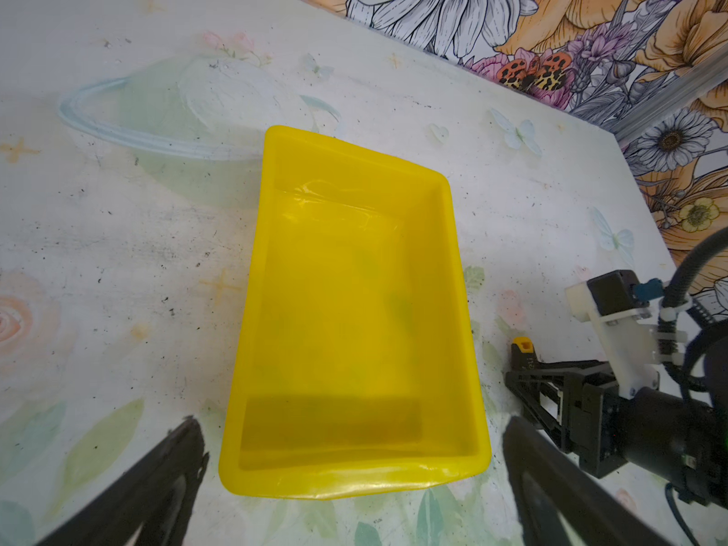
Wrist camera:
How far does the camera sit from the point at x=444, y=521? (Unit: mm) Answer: Around 265 millimetres.
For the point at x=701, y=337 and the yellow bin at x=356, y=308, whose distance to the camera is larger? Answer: The yellow bin at x=356, y=308.
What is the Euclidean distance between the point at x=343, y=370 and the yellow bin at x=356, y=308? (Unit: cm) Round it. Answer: Around 6 centimetres.
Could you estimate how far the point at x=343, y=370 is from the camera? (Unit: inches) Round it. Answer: Around 11 inches.
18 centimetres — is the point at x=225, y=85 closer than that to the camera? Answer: No.
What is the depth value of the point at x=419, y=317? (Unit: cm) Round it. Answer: Around 31 centimetres.
